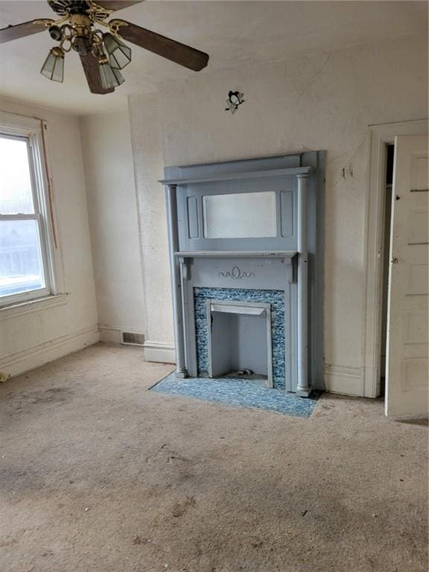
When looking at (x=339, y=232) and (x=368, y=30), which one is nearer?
(x=368, y=30)

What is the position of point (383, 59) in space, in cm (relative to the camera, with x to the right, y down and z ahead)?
(110, -148, 255)

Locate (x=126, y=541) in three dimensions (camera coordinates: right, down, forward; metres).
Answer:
(-0.39, 1.12, 1.72)

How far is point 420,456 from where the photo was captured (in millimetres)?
2215

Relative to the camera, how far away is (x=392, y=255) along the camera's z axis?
2508 millimetres

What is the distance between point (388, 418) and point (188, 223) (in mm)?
2074

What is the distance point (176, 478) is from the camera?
2117 millimetres

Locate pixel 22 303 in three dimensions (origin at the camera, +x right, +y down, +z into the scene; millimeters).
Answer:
(-1811, 165, 3697)

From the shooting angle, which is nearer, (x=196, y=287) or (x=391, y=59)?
(x=391, y=59)

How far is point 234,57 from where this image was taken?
2.75m

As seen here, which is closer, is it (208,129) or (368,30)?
(368,30)

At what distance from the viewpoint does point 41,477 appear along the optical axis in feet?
7.14

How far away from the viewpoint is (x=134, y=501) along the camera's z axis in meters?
1.95

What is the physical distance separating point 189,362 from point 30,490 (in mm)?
1608

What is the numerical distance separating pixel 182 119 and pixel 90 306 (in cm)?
233

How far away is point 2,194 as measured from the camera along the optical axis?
3.54 metres

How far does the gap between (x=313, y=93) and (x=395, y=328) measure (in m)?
1.73

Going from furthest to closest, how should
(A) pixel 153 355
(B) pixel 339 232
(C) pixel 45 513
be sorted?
(A) pixel 153 355 > (B) pixel 339 232 > (C) pixel 45 513

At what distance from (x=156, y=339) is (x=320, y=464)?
206cm

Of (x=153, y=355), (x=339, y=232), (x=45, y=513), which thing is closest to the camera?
(x=45, y=513)

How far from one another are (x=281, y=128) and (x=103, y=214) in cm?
225

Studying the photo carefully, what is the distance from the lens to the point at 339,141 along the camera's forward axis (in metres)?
2.76

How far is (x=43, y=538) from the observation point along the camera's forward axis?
176 centimetres
